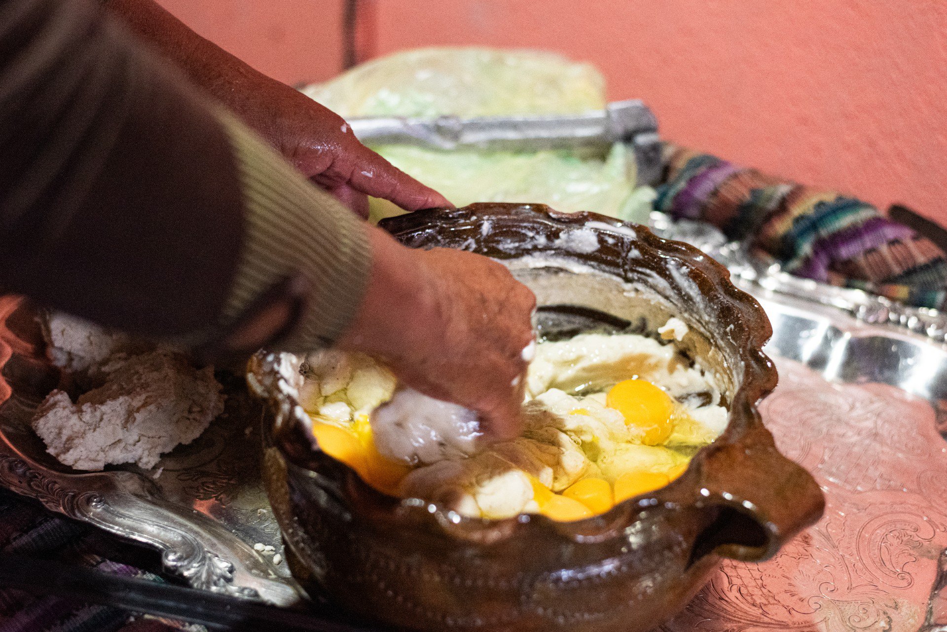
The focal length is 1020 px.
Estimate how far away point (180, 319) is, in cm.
39.0
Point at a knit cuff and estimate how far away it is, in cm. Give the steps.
Pixel: (295, 245)
Edges: (225, 111), (332, 342)
Size in pixels = sqrt((332 - 225)^2 + (342 - 111)^2) = 255 px
Physical size: about 10.1 cm
Distance = focal length * physical size / size in pixels = 1020 * 10.1 / 255 = 40.4 cm
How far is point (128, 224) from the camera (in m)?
0.37
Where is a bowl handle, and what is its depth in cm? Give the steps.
Pixel: (754, 498)
Edges: (731, 558), (771, 435)
Size in pixels = sqrt((771 - 731)^2 + (558 - 435)^2) = 129 px
Physical size: about 5.7 cm
Distance = focal length * physical size / size in pixels = 1020 * 5.7 / 129 = 45.1 cm
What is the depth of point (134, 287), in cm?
38.0
